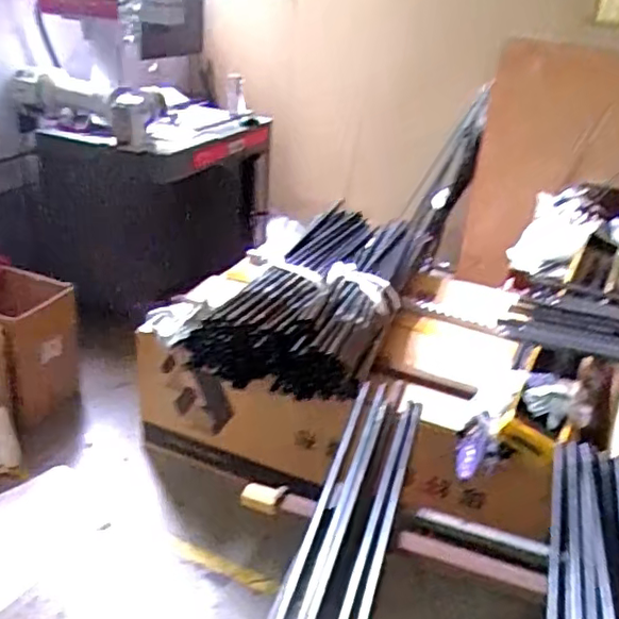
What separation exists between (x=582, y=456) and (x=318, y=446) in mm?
631

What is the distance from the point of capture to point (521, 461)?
1.508 metres

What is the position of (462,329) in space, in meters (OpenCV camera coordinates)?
(0.428, 0.055, 1.819)

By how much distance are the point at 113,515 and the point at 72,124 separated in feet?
4.665

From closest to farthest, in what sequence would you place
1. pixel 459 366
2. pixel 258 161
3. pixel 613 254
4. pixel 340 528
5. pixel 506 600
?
pixel 340 528 → pixel 506 600 → pixel 459 366 → pixel 613 254 → pixel 258 161

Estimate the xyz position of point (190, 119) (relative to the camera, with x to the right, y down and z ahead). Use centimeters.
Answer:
(-43.5, -69.6, 238.0)

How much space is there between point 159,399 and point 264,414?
344mm

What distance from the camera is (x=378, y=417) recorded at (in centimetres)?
131.4

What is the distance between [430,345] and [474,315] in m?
0.181

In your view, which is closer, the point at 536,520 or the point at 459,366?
the point at 536,520

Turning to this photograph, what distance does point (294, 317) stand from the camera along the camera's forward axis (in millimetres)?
1543

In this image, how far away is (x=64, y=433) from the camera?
192.7 cm

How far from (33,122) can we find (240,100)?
76.3 centimetres

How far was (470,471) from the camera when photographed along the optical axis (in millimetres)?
1366

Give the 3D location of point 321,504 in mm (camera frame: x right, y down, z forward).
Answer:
(22, 345, 1146)

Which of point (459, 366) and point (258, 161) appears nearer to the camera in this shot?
point (459, 366)

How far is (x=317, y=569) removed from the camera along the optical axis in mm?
1013

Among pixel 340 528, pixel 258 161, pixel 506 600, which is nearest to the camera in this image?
pixel 340 528

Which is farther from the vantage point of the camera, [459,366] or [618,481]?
[459,366]

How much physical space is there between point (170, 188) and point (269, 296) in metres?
1.355

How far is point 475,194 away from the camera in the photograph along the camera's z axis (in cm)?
270.2

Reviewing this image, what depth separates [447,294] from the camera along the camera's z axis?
203.1 cm

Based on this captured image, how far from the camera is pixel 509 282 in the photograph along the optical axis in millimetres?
2181
